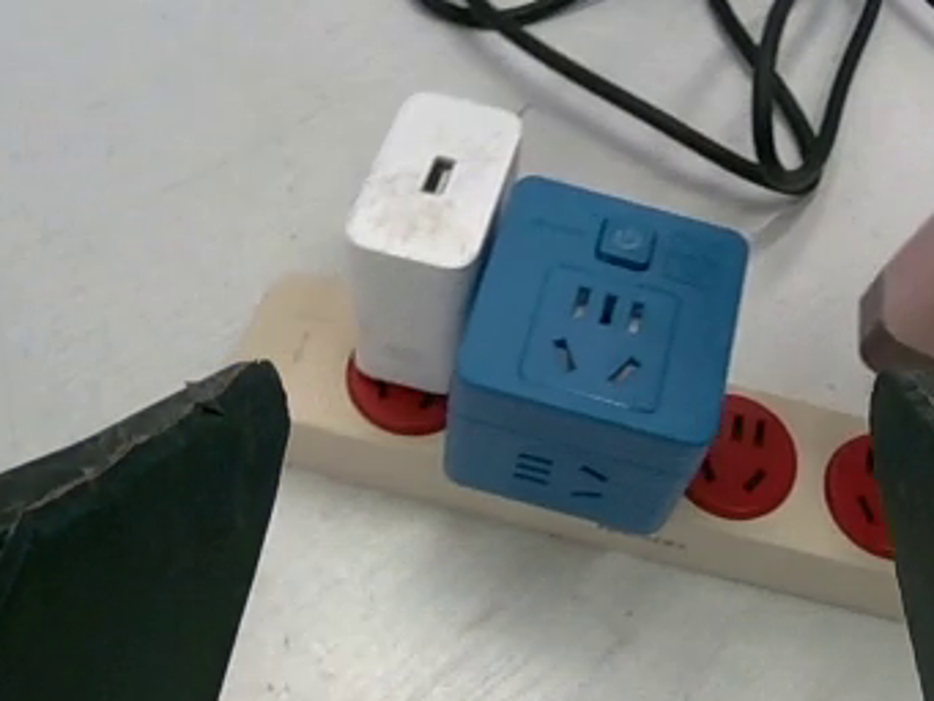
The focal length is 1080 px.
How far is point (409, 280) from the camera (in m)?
0.250
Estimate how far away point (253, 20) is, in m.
0.401
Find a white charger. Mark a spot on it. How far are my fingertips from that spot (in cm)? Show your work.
Where the fingertips would meet: at (573, 391), depth ≈ 14.9 cm
White charger: at (442, 176), depth ≈ 26.6 cm
Ahead = object depth - fingertip depth = 26.6 - 14.9 = 11.7 cm
Right of the fingertips ≈ -3.6 cm
Down from the fingertips ≈ -4.0 cm
Total distance = sqrt(ahead^2 + right^2 + down^2) = sqrt(11.7^2 + (-3.6)^2 + (-4.0)^2) = 12.9 cm
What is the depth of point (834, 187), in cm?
39.8
